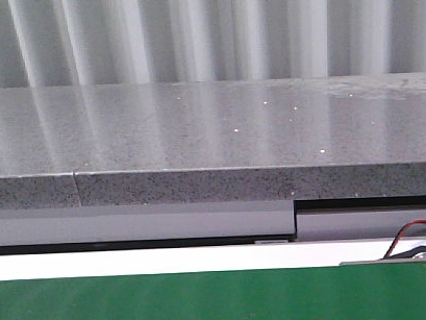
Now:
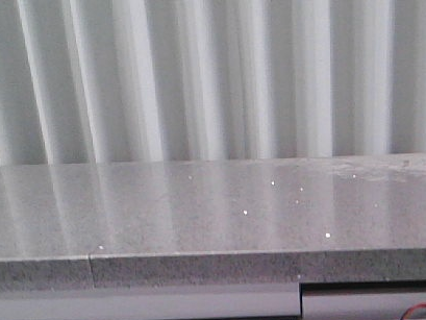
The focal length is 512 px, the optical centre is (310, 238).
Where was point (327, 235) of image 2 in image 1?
[322, 151]
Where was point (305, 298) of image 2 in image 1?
[300, 217]
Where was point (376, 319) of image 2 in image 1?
[372, 237]
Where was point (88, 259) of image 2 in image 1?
[72, 175]
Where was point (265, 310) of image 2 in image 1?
[258, 228]
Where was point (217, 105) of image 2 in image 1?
[205, 22]
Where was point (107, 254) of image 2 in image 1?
[93, 171]
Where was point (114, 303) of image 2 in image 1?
[103, 222]
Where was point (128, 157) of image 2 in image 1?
[114, 80]
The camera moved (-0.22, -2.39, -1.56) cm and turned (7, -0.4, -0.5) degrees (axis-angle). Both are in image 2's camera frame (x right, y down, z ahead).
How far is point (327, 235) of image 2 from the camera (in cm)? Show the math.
In image 1: (322, 151)
Lens distortion: small
With the camera's turn undone = (322, 151) rotated by (-7, 0.4, 0.5) degrees = (326, 214)
Parallax in y = 214 - 235 = -21 px
Pixels from centre = 214 - 238 = -24 px
Depth = (focal length * move down - pixels from centre * move ahead) / parallax = (512 * (-2.39) - (-24) * (-1.56)) / (-21) = (-1223.68 - 37.44) / (-21) = -1261.12 / (-21) = 60.1 cm
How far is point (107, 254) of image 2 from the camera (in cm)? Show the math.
In image 1: (93, 171)
Lens distortion: small
With the camera's turn undone = (93, 171) rotated by (-7, 0.4, 0.5) degrees = (99, 232)
Parallax in y = 232 - 254 = -22 px
Pixels from centre = 232 - 238 = -6 px
Depth = (focal length * move down - pixels from centre * move ahead) / parallax = (512 * (-2.39) - (-6) * (-1.56)) / (-22) = (-1223.68 - 9.36) / (-22) = -1233.04 / (-22) = 56.0 cm
